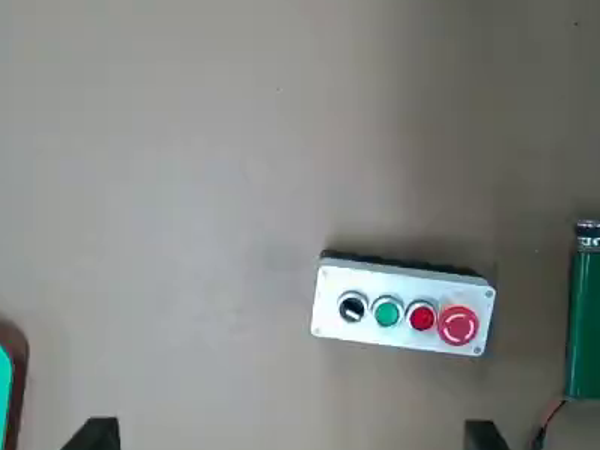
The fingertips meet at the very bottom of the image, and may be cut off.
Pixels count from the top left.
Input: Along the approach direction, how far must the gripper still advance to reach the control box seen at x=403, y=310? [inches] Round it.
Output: 15 in
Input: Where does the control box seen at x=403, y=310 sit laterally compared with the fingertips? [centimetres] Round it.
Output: Right by 7 cm
